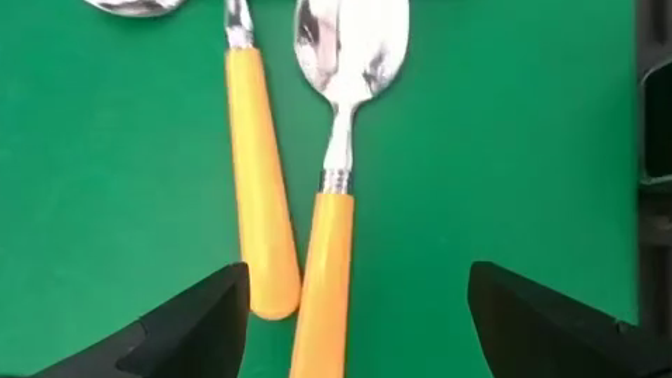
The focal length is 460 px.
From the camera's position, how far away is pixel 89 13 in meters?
0.181

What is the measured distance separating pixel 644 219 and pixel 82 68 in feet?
0.714

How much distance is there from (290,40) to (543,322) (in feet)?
0.456

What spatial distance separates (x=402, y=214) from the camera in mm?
165

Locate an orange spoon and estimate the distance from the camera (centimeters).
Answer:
[331,163], 16.2 centimeters

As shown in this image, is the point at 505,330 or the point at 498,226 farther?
the point at 498,226

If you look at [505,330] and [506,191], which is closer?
[505,330]

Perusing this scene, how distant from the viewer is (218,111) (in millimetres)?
172

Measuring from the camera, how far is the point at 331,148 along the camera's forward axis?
164 mm

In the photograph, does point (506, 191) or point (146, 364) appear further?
point (506, 191)

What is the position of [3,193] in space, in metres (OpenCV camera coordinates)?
(-0.126, 0.002, 0.166)

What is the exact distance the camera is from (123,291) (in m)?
0.159

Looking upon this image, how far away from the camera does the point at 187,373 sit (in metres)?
0.068

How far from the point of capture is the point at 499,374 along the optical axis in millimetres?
94

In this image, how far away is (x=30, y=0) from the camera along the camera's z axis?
183 millimetres

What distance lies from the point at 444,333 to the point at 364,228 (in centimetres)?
4.6

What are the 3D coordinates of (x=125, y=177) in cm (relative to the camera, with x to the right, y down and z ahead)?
(-7.9, -0.4, 16.7)

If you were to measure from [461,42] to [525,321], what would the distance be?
0.124 meters
